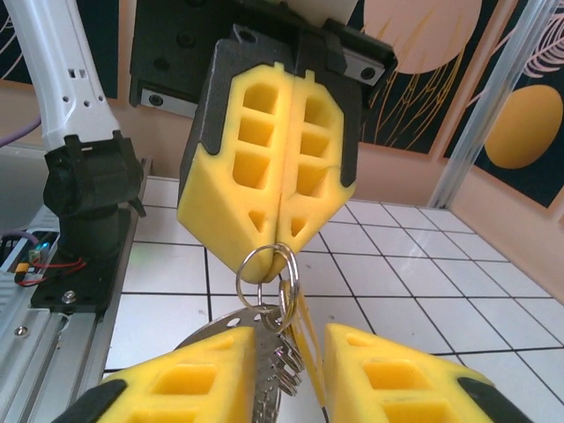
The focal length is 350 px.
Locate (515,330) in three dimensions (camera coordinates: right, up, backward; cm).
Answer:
(34.1, -16.7, -50.2)

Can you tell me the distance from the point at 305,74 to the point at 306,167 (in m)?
0.033

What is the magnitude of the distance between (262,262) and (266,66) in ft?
0.202

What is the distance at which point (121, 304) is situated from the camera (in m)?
0.377

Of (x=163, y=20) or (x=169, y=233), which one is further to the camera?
(x=169, y=233)

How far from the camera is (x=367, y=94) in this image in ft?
0.513

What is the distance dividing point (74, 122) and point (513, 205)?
815 millimetres

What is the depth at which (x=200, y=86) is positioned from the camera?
0.456 ft

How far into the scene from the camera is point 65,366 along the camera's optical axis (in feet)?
1.002

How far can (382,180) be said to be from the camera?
33.59 inches

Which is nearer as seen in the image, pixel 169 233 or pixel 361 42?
pixel 361 42

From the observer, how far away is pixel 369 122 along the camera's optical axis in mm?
773

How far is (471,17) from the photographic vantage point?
0.703 meters

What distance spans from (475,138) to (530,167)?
15.1 cm

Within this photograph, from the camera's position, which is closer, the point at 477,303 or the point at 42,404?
the point at 42,404

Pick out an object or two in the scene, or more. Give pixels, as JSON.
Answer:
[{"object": "keys", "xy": [275, 374]}, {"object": "keyring", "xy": [267, 266]}]

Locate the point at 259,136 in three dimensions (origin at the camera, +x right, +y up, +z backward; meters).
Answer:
(-0.007, 0.024, -0.107)

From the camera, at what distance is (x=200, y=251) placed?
19.29 inches
